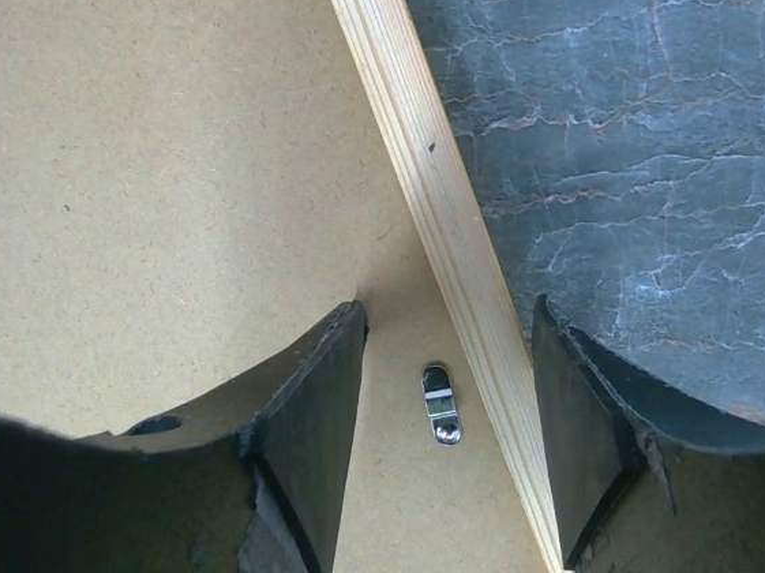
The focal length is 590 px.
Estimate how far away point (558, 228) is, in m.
0.16
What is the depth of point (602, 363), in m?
0.10
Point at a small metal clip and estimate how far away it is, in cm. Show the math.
Position in the image: (437, 382)
Edge pixels: (431, 364), (449, 444)
Size in the image = √((449 − 431)² + (444 − 364)²) = 82 px
Actual size ≈ 2.4 cm
Depth = focal length × actual size ÷ size in the image = 590 × 2.4 ÷ 82 = 17.3 cm
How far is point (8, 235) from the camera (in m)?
0.15
